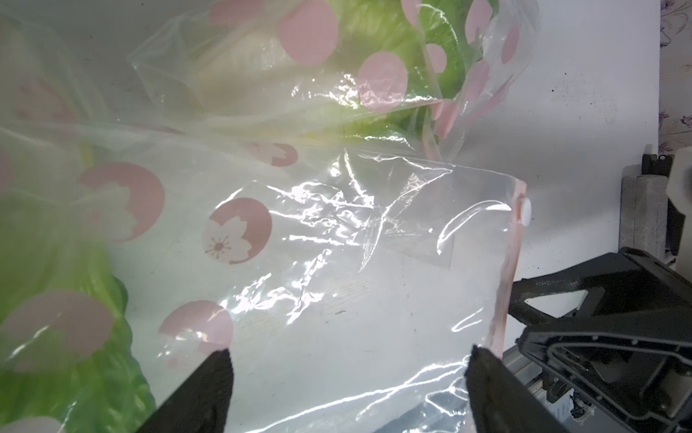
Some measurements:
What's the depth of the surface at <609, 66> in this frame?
41.9 centimetres.
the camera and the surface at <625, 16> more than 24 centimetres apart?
Yes.
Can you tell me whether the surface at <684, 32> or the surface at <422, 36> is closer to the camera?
The surface at <422, 36>.
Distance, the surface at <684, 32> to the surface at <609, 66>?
25.2 centimetres.
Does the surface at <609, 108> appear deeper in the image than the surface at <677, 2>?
No.
